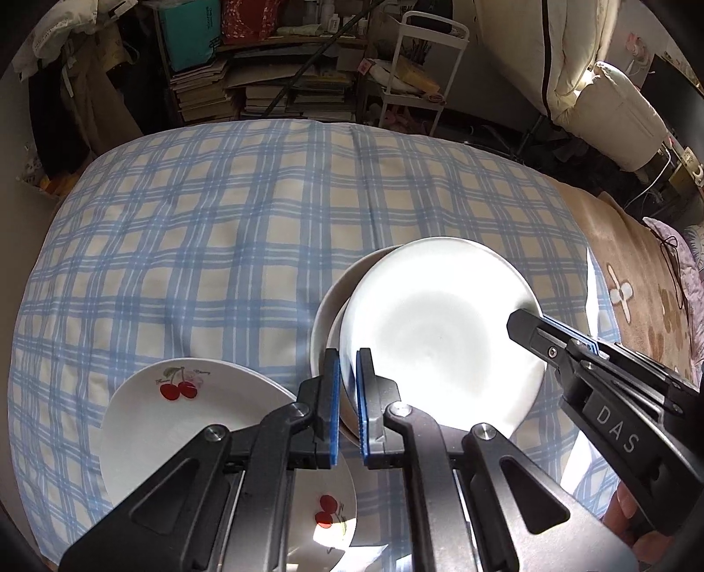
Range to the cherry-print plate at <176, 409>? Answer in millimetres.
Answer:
151 millimetres
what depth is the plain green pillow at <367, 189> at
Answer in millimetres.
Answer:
not in view
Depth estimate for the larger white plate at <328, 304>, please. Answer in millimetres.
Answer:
166 millimetres
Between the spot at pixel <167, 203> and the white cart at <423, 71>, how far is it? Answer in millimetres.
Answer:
795 millimetres
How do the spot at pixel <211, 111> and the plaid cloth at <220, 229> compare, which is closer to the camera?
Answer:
the plaid cloth at <220, 229>
